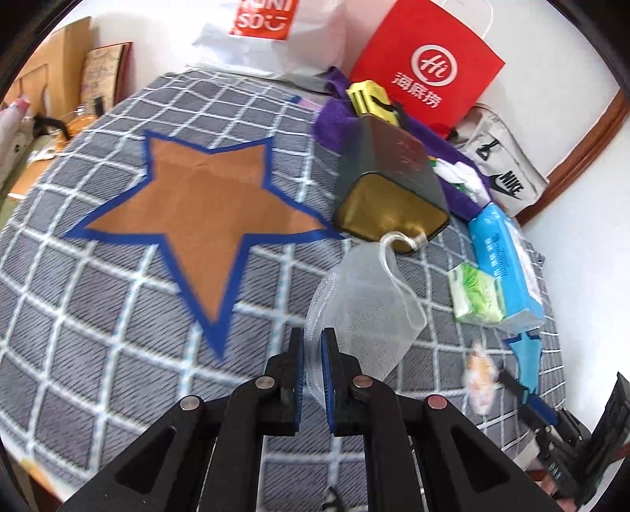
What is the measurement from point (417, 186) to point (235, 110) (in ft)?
0.71

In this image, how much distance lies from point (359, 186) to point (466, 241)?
21.7cm

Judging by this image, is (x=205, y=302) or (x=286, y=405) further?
(x=205, y=302)

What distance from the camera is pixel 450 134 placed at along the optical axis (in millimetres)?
397

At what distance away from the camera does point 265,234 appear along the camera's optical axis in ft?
0.52

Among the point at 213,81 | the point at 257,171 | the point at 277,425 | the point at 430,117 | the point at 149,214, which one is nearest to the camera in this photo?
the point at 277,425

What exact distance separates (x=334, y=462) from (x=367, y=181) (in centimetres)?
17.5

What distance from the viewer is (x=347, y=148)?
211mm

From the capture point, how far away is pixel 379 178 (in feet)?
0.47

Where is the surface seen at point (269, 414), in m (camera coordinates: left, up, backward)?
(0.013, -0.044, -0.065)

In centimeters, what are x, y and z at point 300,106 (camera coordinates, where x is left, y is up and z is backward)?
(1.5, 22.9, -27.4)

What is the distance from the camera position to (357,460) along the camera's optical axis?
111 millimetres

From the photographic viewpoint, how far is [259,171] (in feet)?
0.60

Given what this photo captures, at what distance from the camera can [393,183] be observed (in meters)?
0.14

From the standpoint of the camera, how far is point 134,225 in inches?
4.86

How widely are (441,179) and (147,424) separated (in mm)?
353

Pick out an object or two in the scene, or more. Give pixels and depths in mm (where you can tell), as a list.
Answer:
- tin [390,185]: 146 mm
- mesh pouch [362,303]

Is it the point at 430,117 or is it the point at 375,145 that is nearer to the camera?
the point at 375,145
